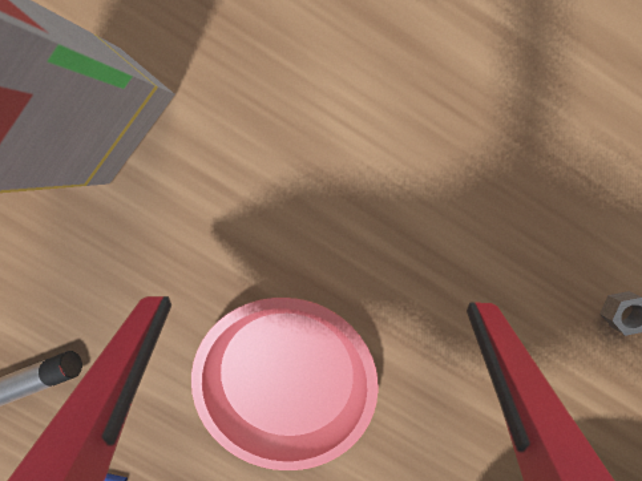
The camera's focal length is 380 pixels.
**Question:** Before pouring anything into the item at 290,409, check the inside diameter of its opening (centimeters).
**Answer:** 6 centimeters

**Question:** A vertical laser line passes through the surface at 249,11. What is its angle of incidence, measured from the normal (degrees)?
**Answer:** 0°

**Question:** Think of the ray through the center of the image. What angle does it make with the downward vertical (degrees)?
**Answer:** 12°

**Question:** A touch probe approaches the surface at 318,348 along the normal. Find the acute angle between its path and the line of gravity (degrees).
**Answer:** 0°

